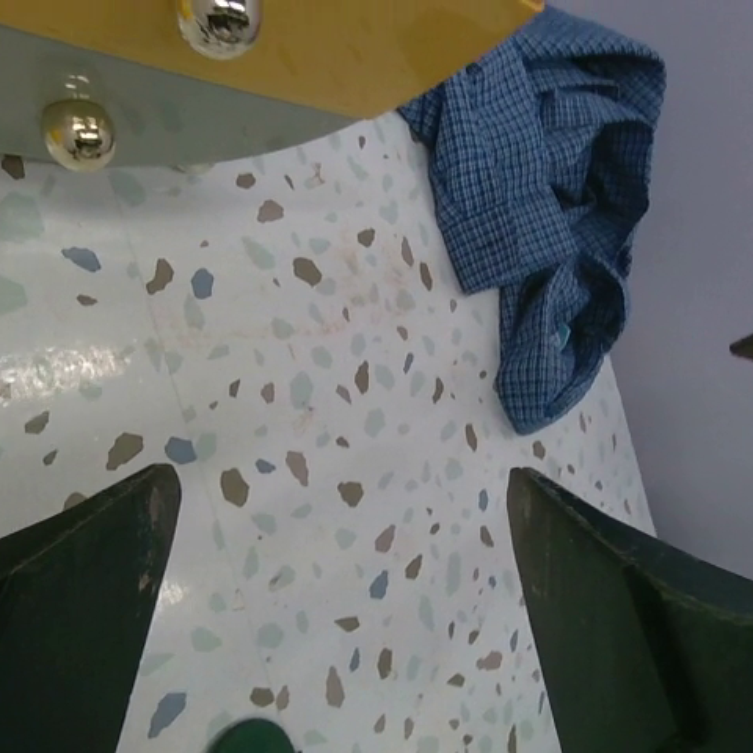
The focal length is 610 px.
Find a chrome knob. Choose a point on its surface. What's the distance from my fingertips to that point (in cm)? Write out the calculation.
Where the fingertips would meet: at (341, 482), depth ≈ 14.8 cm
Chrome knob: at (220, 30), depth ≈ 14.8 cm
Ahead = object depth - fingertip depth = 14.8 - 14.8 = 0.0 cm
Right of the fingertips ≈ -3.0 cm
Down from the fingertips ≈ -11.0 cm
Distance = √(ahead² + right² + down²) = √(0.0² + (-3.0)² + (-11.0)²) = 11.4 cm
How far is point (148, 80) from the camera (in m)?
0.189
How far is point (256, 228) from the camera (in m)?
0.326
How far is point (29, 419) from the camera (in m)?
0.229
